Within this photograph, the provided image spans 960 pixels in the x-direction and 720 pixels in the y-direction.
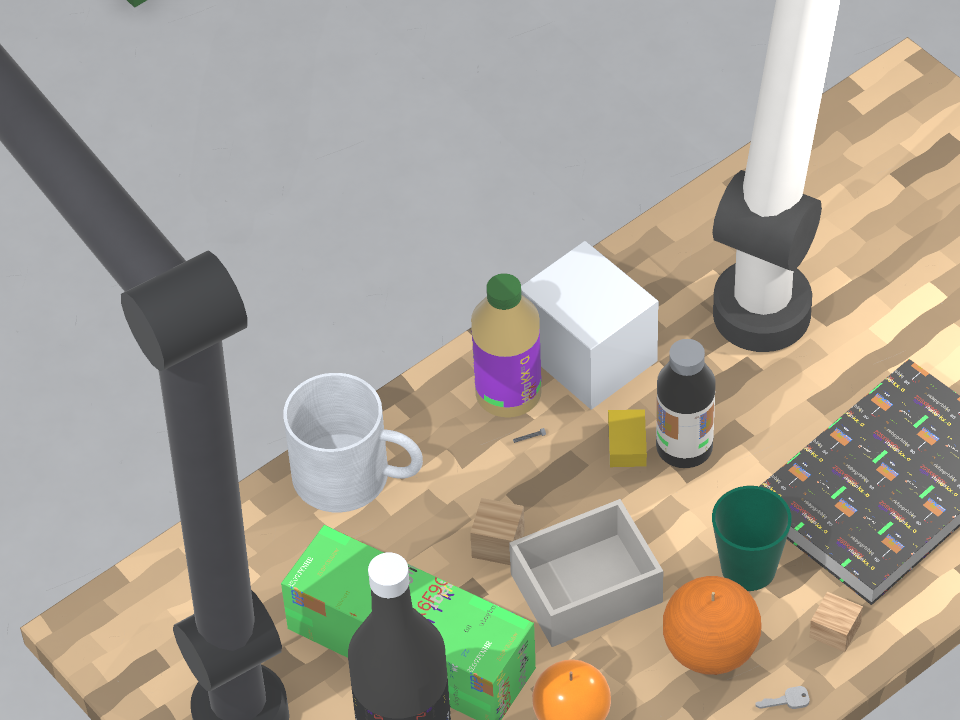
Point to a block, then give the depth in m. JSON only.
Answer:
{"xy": [836, 621], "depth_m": 2.674}

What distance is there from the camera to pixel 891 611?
2.709 meters

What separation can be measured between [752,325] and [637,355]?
0.108 metres

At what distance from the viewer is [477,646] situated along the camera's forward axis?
2.617 meters

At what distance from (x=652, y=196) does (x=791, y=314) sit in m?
1.170

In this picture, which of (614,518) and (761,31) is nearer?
(614,518)

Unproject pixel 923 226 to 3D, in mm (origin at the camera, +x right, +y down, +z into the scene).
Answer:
(413, -124, 2970)

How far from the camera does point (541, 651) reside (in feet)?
8.847

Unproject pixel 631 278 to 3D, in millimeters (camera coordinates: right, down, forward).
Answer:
(140, -75, 2943)

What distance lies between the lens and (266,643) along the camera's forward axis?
254.8 cm

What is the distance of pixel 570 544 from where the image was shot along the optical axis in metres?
2.743

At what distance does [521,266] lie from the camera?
155.90 inches

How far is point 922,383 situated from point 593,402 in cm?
29.2

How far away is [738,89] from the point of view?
413.0 centimetres

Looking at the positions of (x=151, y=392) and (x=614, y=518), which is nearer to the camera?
(x=614, y=518)

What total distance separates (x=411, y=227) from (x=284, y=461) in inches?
47.54

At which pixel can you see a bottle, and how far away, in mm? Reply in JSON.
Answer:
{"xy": [506, 349], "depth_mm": 2772}

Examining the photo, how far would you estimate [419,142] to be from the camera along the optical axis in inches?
161.11

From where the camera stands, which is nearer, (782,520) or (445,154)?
(782,520)
